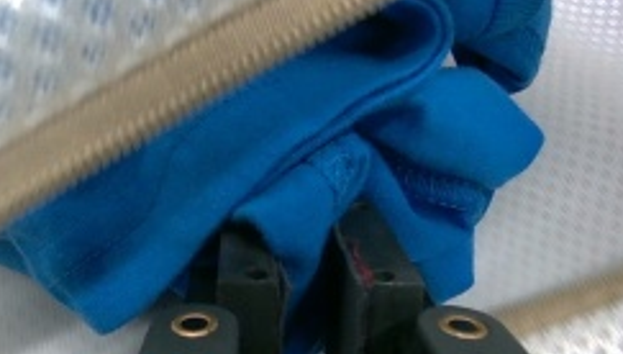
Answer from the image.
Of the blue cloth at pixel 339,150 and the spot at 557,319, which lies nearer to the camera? the blue cloth at pixel 339,150
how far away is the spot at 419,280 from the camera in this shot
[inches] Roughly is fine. 3 inches
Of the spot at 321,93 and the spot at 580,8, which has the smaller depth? the spot at 321,93
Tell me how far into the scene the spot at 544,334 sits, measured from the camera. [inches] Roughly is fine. 6 inches
